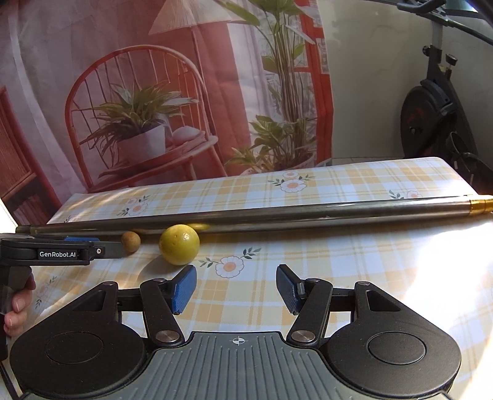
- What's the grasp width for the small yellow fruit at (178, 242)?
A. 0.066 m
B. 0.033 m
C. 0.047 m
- C. 0.047 m
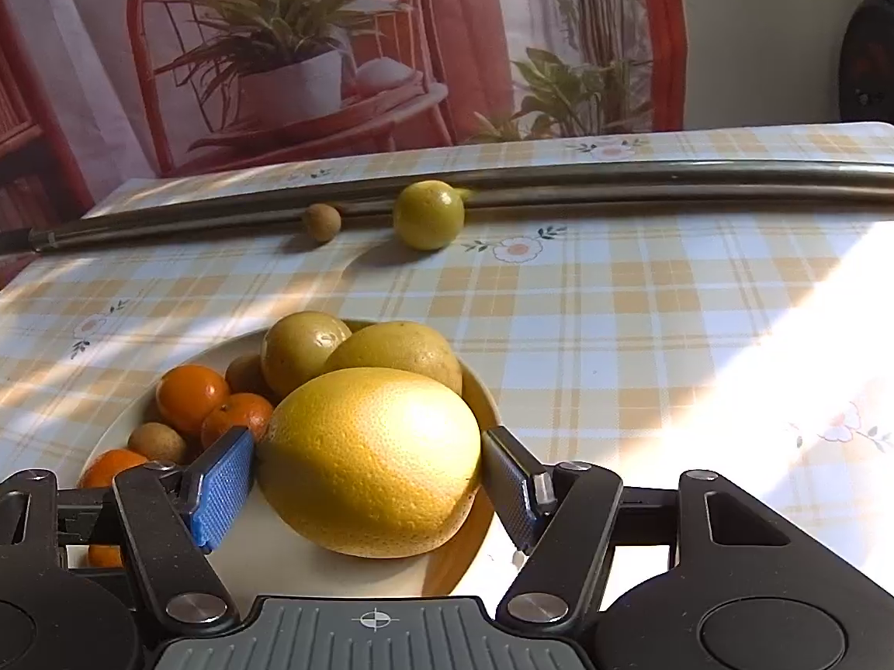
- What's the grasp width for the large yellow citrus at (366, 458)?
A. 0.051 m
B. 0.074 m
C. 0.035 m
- A. 0.051 m
